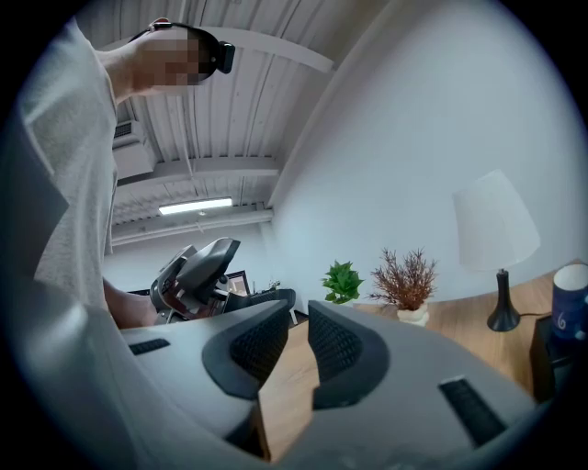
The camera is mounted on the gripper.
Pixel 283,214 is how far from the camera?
9.3 feet
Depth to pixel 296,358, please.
1.3 feet
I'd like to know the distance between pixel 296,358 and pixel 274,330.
1.7 feet
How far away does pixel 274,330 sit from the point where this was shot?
0.3 feet
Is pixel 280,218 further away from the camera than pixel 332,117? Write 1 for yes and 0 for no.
1
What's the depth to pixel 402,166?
2.6 feet
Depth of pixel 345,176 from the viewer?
4.2 feet
